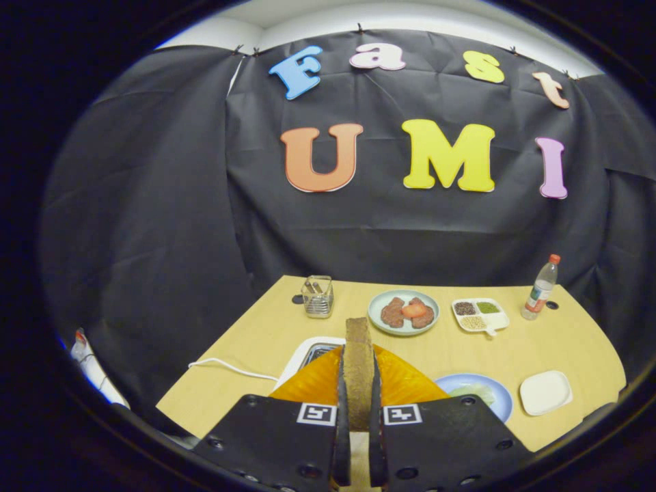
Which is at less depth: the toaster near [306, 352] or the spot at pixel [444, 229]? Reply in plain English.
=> The nearer to the camera, of the toaster near [306, 352] and the spot at pixel [444, 229], is the toaster near [306, 352].
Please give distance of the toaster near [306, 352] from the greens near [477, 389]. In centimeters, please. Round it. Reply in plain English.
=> The 3D distance between the toaster near [306, 352] and the greens near [477, 389] comes to 33 centimeters.
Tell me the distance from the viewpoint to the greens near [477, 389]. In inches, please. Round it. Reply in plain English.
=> Measured from the camera, the greens near [477, 389] is 10 inches away.
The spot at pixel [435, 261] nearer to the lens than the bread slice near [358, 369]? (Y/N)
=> N
